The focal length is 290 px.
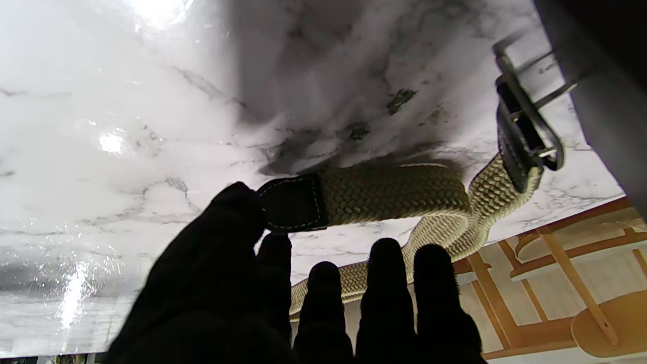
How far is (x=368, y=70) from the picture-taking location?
0.11 m

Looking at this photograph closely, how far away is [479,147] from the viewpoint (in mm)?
167

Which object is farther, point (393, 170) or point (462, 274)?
point (462, 274)

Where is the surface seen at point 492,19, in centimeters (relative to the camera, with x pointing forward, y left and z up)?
(10.2, -5.8, 5.6)

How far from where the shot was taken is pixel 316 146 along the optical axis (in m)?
0.15

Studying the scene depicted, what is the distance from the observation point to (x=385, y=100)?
0.13 meters

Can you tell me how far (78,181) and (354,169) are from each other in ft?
0.47

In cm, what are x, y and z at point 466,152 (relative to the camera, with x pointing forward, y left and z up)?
(17.0, -8.3, 1.7)

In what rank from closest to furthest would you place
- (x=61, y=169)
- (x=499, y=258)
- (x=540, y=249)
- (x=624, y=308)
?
(x=61, y=169) < (x=624, y=308) < (x=540, y=249) < (x=499, y=258)

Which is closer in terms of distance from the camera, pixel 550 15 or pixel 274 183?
pixel 550 15

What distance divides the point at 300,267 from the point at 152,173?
198 mm

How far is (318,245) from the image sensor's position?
266 mm

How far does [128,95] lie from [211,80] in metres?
0.03

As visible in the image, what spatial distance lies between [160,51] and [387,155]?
0.364 ft

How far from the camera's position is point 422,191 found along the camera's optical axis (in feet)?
0.49

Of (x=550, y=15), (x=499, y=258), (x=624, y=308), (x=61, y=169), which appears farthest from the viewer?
(x=499, y=258)

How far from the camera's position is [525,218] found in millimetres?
280

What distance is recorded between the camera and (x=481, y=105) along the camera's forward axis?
138 millimetres

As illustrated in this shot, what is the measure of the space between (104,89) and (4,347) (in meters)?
0.72

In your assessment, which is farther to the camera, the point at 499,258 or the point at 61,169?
the point at 499,258

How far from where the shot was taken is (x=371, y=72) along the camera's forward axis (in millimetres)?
114

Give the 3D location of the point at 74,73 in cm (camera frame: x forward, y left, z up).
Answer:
(9.6, 8.3, 3.6)
